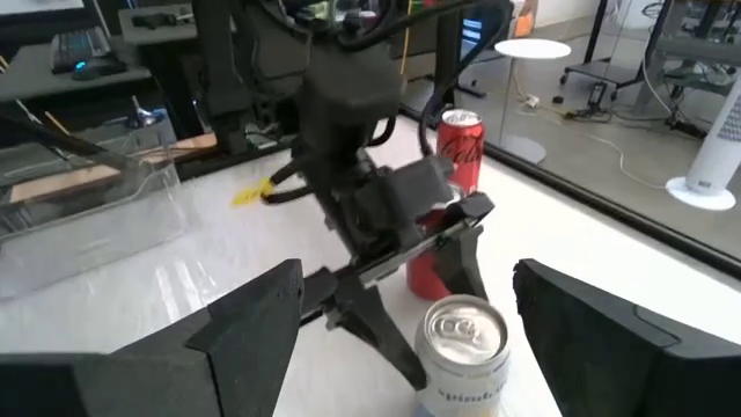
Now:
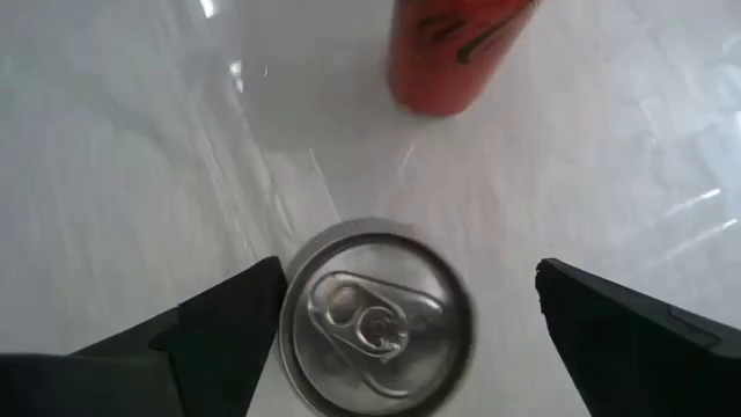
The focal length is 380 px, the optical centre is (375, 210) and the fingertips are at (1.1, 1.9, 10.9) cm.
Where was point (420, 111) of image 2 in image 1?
[429, 298]
